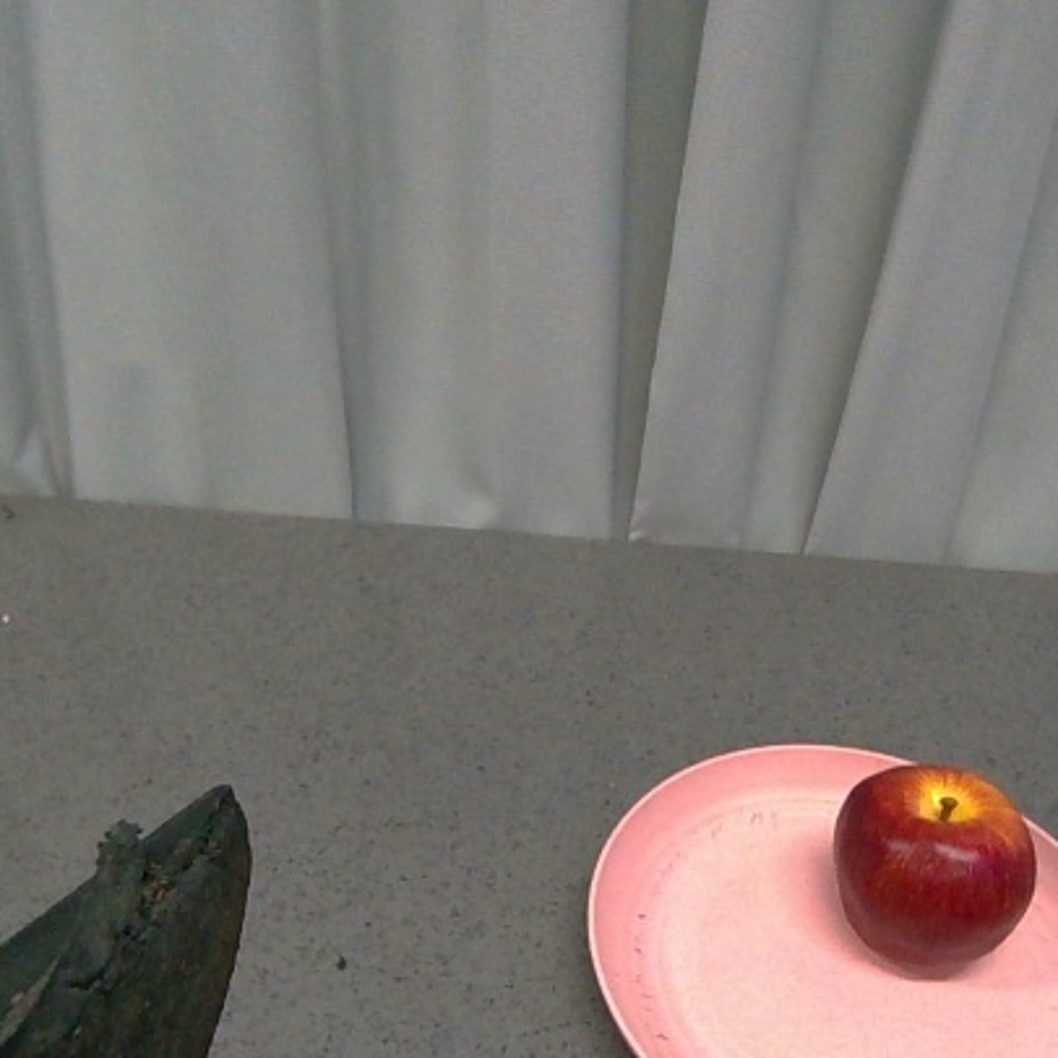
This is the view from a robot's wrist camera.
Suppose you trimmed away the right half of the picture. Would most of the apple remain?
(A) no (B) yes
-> A
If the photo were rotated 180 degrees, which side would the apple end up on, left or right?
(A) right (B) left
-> B
